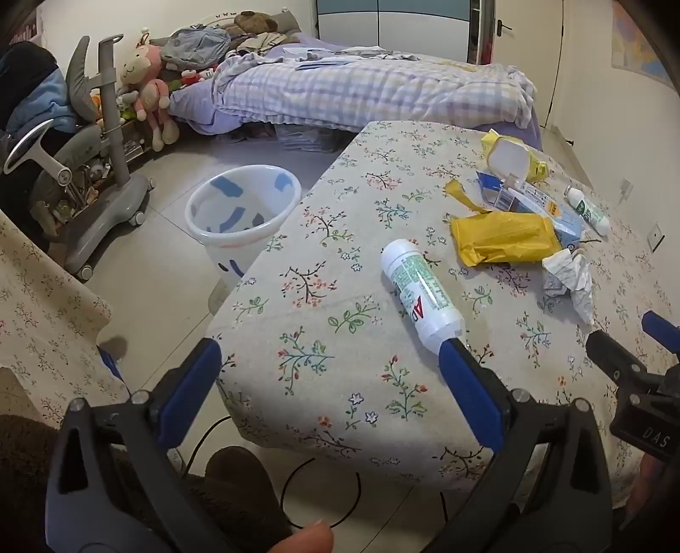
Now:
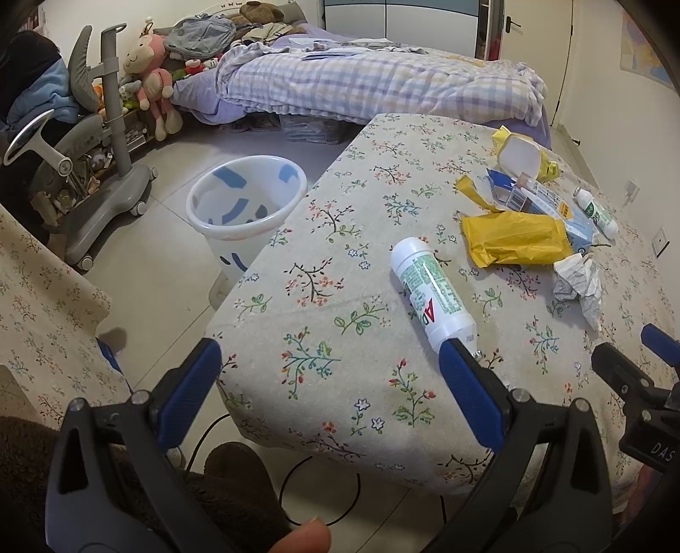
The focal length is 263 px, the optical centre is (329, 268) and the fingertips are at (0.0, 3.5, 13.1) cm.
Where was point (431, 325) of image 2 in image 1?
[420, 322]
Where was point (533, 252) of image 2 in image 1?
[521, 250]
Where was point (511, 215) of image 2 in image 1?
[499, 215]
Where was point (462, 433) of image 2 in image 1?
[456, 427]
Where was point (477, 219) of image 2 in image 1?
[466, 221]
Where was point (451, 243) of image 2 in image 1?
[441, 244]
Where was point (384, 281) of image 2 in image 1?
[376, 282]
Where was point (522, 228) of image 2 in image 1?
[510, 227]
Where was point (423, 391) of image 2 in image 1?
[415, 385]
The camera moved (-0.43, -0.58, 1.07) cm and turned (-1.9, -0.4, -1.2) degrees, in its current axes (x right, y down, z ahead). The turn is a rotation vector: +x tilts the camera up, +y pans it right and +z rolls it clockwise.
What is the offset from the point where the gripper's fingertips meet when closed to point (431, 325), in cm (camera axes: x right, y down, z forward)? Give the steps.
In image 1: (420, 322)
Lens distortion: too large to triangulate
Estimated depth ≈ 17.4 cm
Right of the camera ≈ 7.2 cm
Down from the camera ≈ 4.1 cm
Offset = (right, down, depth) - fingertips = (7.2, 4.1, 17.4) - (0.0, 3.5, 13.1) = (7.2, 0.6, 4.3) cm
Between the fingers? no
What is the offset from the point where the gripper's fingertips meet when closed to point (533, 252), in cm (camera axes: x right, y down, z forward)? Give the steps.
In image 1: (521, 250)
Lens distortion: too large to triangulate
Estimated depth ≈ 19.8 cm
Right of the camera ≈ 19.8 cm
Down from the camera ≈ -1.5 cm
Offset = (right, down, depth) - fingertips = (19.8, -1.5, 19.8) - (0.0, 3.5, 13.1) = (19.8, -5.0, 6.7) cm
Between the fingers? no
